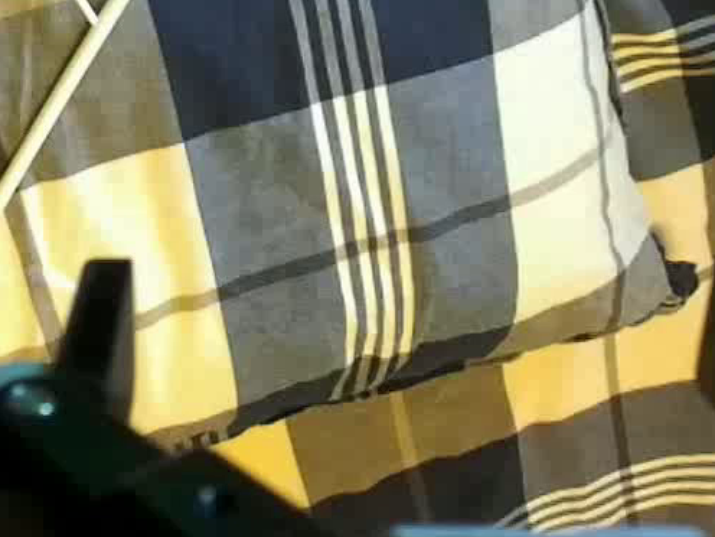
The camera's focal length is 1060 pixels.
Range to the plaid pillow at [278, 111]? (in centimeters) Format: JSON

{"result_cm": 45.6}

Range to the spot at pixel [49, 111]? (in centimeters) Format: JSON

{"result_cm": 40.9}

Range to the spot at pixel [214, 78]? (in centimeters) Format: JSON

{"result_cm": 43.8}

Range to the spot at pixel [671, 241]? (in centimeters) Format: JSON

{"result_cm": 73.5}

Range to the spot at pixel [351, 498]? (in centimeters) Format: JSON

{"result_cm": 73.4}

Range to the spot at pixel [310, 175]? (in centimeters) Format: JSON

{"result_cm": 47.5}

